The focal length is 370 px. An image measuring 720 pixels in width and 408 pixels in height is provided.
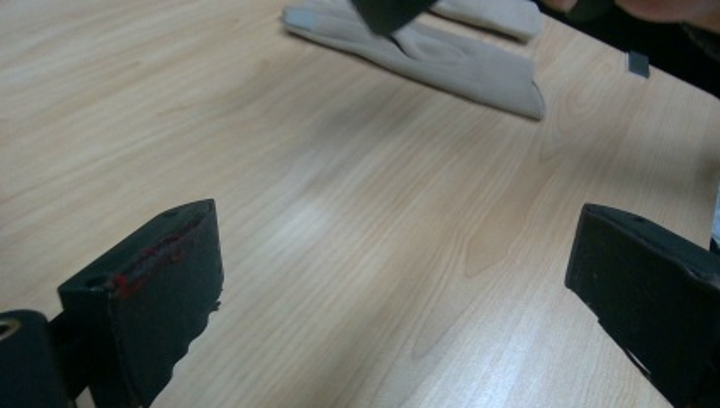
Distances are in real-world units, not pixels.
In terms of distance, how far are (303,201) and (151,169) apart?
95 mm

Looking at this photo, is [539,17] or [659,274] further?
[539,17]

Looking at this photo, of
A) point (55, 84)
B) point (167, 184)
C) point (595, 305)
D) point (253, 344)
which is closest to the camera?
point (595, 305)

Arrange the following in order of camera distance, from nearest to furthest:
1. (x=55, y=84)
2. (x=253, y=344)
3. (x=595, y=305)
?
(x=595, y=305) → (x=253, y=344) → (x=55, y=84)

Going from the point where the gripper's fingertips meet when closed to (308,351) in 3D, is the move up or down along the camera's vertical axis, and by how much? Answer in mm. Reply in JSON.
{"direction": "down", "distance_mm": 63}

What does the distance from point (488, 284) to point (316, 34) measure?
0.250m

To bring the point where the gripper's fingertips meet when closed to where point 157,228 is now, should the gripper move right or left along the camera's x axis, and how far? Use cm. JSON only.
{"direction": "left", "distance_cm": 4.9}

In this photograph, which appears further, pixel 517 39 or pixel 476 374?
pixel 517 39

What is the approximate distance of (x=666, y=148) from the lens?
313 mm

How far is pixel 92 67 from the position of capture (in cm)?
26.9

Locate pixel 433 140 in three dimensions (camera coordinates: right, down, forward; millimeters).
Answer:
(55, -48, 278)

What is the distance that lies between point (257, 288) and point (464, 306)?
112mm

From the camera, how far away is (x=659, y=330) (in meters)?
0.067

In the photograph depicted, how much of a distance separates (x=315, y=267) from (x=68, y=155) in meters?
0.166

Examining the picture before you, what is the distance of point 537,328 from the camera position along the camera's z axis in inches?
7.95

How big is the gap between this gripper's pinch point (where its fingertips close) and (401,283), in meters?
0.100

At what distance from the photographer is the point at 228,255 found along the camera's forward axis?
0.200 metres

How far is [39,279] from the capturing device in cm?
17.8

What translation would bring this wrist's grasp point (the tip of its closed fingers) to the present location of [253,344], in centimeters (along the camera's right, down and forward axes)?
(-6.0, 5.9, 6.2)

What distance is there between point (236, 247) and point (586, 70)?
0.375 metres

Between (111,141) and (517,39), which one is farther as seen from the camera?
(517,39)

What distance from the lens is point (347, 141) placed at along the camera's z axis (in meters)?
0.263

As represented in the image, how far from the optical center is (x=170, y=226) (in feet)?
0.234

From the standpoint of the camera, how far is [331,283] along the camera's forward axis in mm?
200

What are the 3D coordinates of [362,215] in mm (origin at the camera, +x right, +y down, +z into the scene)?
(1, 7, 228)

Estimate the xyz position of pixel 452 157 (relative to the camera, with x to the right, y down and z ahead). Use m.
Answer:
(0.068, -0.035, 0.270)

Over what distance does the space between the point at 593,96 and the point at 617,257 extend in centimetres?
33.5
